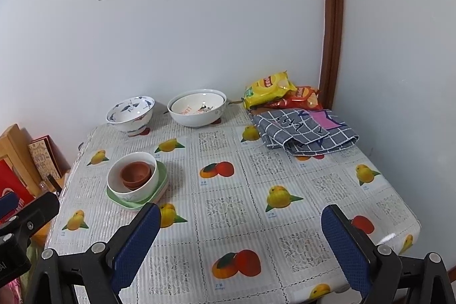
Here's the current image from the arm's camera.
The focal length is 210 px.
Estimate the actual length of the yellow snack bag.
16.5 cm
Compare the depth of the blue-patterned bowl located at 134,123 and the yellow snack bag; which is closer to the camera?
the blue-patterned bowl
